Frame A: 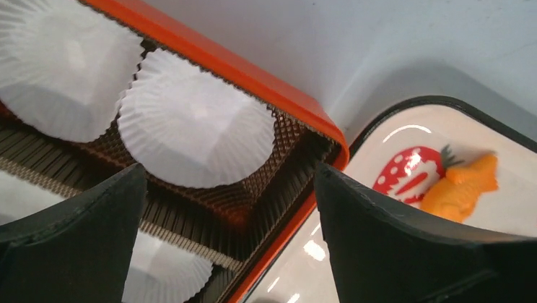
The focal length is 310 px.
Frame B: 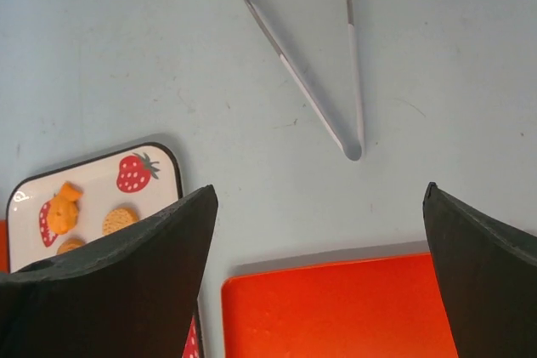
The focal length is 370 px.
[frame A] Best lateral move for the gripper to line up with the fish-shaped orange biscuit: right.
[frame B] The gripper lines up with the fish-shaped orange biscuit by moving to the left.
